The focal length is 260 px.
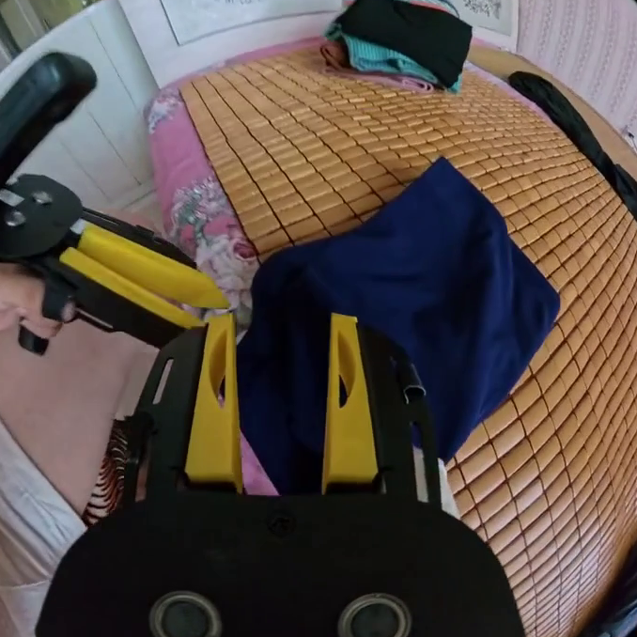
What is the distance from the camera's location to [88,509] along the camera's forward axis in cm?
16.3

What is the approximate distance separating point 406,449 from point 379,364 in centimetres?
3.3

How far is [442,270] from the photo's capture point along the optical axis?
0.778ft

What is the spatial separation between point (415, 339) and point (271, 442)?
145 millimetres

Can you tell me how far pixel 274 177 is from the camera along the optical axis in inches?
11.46

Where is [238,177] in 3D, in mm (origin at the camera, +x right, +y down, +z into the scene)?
(-97, -180, 295)

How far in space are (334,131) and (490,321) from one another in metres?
0.321

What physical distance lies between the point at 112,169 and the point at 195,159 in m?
0.809

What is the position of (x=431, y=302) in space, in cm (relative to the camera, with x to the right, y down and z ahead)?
(10.2, -1.4, 22.8)

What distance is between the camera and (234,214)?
0.898 ft

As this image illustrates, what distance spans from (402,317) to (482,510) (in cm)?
18.2

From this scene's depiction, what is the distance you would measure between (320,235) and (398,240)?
76 millimetres

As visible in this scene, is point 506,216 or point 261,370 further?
point 506,216

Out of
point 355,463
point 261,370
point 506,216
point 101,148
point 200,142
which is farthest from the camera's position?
point 101,148

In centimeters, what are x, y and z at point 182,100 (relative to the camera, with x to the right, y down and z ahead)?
(-29.0, -50.3, 42.5)

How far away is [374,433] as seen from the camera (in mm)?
71

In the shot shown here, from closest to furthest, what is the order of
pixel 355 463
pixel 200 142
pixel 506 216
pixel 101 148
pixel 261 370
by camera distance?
pixel 355 463 → pixel 261 370 → pixel 506 216 → pixel 200 142 → pixel 101 148

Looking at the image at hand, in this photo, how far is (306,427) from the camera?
0.636 feet

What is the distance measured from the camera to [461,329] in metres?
0.214

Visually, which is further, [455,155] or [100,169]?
[100,169]

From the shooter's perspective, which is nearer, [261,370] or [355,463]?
[355,463]

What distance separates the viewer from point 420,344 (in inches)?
8.41

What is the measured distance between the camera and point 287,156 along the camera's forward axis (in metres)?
0.306
